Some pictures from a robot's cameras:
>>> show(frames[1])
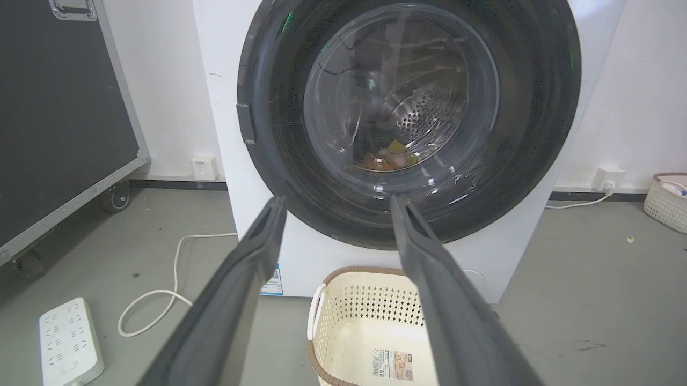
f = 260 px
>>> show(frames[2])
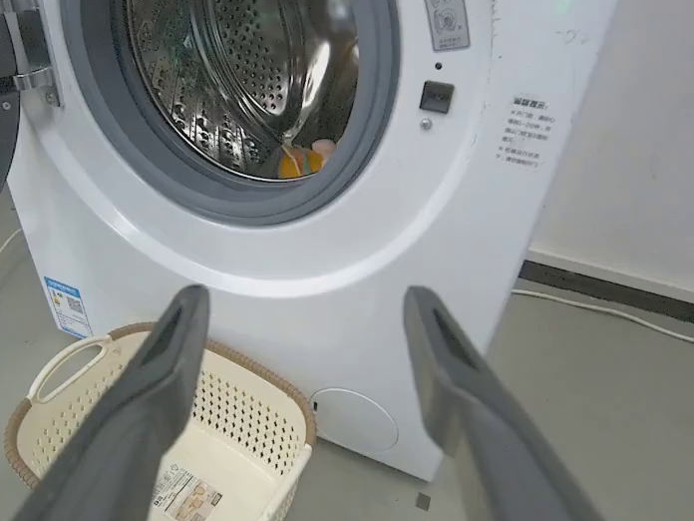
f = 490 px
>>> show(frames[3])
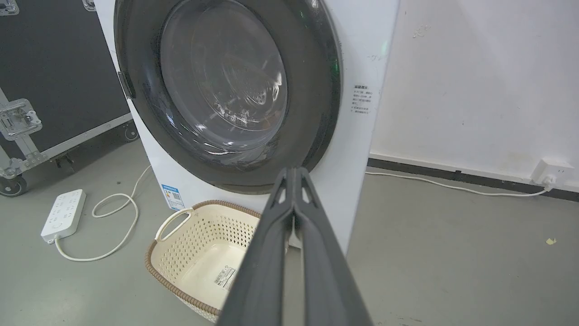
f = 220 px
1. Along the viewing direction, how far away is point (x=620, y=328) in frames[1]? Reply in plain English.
Approximately 598mm.
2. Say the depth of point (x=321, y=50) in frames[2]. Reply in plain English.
Depth: 780mm.
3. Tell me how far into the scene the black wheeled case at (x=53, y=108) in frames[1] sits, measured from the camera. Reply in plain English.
Close to 700mm.
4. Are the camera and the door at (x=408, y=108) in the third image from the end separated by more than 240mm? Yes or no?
Yes
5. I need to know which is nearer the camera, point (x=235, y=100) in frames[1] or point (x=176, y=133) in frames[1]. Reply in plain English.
Pretty sure it's point (x=235, y=100) in frames[1].
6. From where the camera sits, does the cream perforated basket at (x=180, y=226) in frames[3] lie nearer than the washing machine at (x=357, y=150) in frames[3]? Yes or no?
No
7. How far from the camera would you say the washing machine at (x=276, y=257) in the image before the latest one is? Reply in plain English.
Approximately 521mm.
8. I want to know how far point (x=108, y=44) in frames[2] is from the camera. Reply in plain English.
It's about 492mm away.
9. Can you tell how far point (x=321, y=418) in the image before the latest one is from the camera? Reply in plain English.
Around 617mm.
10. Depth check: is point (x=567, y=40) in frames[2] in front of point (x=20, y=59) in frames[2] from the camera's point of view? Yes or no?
Yes
